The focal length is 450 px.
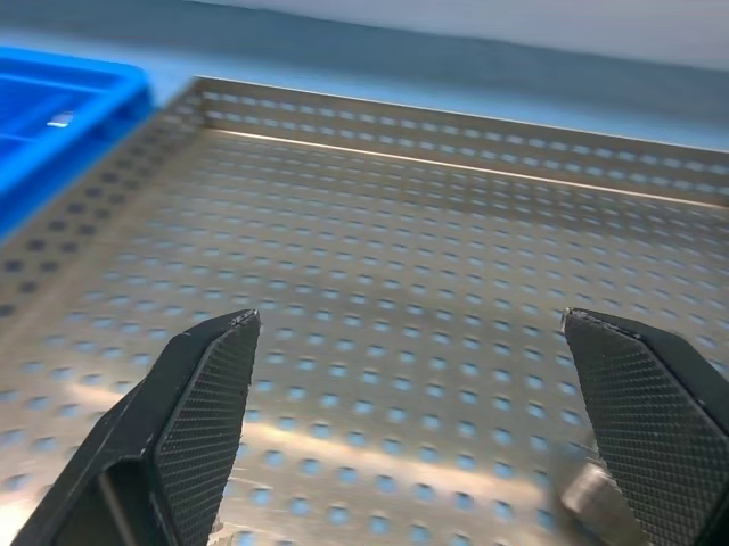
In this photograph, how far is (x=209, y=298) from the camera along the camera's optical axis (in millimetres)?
252

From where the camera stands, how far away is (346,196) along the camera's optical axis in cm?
32.8

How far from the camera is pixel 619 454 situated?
0.081 m

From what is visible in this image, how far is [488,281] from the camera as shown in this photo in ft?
0.901

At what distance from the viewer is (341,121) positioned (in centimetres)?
36.1

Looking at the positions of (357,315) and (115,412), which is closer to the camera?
(115,412)

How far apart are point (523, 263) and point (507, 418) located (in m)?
0.113

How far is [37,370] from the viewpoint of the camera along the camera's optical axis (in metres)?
0.214

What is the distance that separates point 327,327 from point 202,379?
172 mm

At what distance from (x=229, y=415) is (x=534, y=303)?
22.1 centimetres

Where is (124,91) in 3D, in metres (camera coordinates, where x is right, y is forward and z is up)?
(-0.157, 0.295, 0.121)

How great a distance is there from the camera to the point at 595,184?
34.6 centimetres

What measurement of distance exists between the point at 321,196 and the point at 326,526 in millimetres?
218

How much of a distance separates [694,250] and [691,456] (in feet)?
0.993

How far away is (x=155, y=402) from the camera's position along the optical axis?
0.065 meters

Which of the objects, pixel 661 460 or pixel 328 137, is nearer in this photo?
pixel 661 460

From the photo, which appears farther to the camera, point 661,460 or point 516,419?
point 516,419

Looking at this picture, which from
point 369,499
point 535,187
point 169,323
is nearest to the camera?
point 369,499

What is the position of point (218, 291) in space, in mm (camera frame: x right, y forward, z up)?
(-81, 256, -10)

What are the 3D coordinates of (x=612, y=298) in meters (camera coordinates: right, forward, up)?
(0.153, 0.270, -0.015)

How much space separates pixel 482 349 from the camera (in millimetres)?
237

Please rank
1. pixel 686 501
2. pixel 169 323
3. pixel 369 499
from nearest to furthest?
pixel 686 501
pixel 369 499
pixel 169 323

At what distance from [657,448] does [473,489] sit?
13.2 cm
